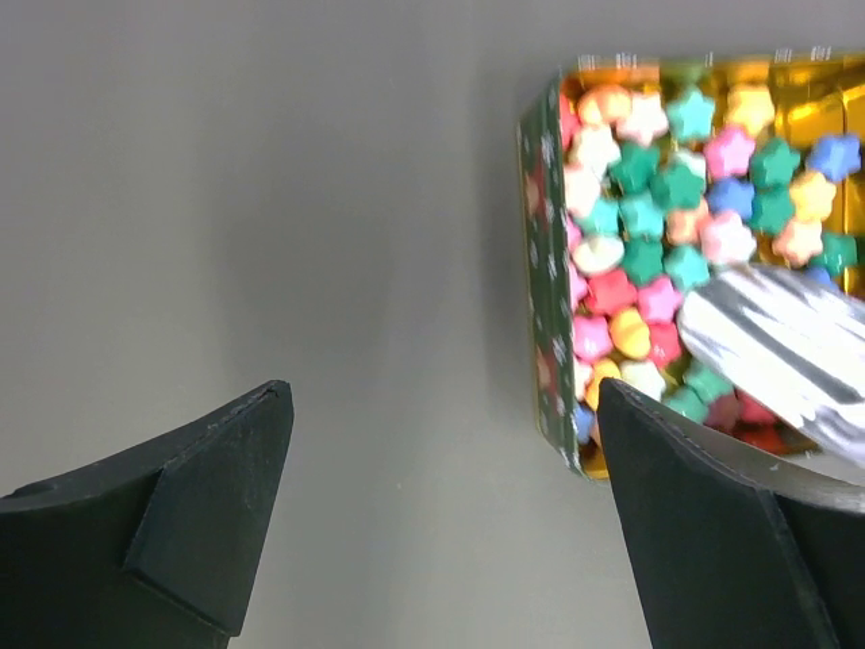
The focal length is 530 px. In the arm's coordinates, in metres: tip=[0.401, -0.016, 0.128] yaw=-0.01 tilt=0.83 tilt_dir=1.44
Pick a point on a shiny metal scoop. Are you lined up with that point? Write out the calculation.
Shiny metal scoop: pixel (785, 337)
Where the gripper would land if lowered vertically: (416, 353)
Gap right in the picture ≈ 0.169 m
Gap up in the picture ≈ 0.008 m
Picture right, in the arm's axes = (cos(yaw), sin(yaw)) = (cos(-0.01), sin(-0.01)) = (1.000, -0.010)
Picture up, in the arm's axes = (-sin(yaw), cos(yaw)) = (0.010, 1.000)
Move = gap right * picture right + gap up * picture up = 0.169 * (1.000, -0.010) + 0.008 * (0.010, 1.000) = (0.169, 0.006) m
Target = tip + move = (0.401, -0.016) + (0.169, 0.006) = (0.570, -0.010) m
Length of the move = sqrt(0.169^2 + 0.006^2) = 0.169 m
Lined up (within 0.02 m)? 0.169 >= 0.02, so no
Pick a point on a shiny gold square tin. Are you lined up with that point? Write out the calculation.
Shiny gold square tin: pixel (815, 84)
Where the gripper would land if lowered vertically: (416, 353)
Gap right in the picture ≈ 0.193 m
Gap up in the picture ≈ 0.129 m
Picture right, in the arm's axes = (cos(yaw), sin(yaw)) = (cos(-0.01), sin(-0.01)) = (1.000, -0.010)
Picture up, in the arm's axes = (-sin(yaw), cos(yaw)) = (0.010, 1.000)
Move = gap right * picture right + gap up * picture up = 0.193 * (1.000, -0.010) + 0.129 * (0.010, 1.000) = (0.194, 0.127) m
Target = tip + move = (0.401, -0.016) + (0.194, 0.127) = (0.595, 0.111) m
Length of the move = sqrt(0.194^2 + 0.127^2) = 0.232 m
Lined up (within 0.02 m)? 0.232 >= 0.02, so no
